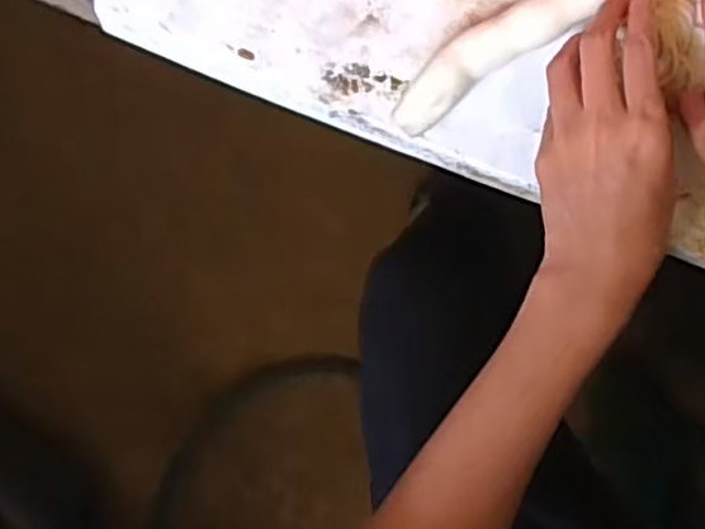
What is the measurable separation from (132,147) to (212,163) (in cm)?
12.3

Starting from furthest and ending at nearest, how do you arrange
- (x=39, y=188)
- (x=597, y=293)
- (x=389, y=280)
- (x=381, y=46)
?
(x=39, y=188)
(x=389, y=280)
(x=381, y=46)
(x=597, y=293)

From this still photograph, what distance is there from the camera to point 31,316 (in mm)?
1191

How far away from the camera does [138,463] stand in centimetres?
111.9

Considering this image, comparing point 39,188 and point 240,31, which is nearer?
point 240,31

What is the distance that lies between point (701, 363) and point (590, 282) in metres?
0.59

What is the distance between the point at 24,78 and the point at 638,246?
106.6cm

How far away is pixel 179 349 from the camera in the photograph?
1.14 meters

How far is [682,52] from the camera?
400 mm

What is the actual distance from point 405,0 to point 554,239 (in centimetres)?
16.8

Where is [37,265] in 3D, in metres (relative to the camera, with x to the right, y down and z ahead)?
(-0.432, -0.004, 1.201)

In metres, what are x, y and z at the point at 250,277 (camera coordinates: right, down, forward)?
(-0.130, 0.013, 1.110)

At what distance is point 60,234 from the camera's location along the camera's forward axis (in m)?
1.20

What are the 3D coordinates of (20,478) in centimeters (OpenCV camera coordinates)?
(-40.5, 26.1, 109.9)

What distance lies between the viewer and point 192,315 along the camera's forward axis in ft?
3.72

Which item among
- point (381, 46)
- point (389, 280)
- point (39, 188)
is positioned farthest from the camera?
point (39, 188)

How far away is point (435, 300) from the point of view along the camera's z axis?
0.59 meters

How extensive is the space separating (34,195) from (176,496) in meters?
0.47

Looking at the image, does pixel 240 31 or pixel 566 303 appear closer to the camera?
pixel 566 303

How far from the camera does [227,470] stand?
43.56 inches

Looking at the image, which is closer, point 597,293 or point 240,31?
point 597,293

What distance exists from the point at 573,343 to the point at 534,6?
0.577ft

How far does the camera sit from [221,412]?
1.11 metres
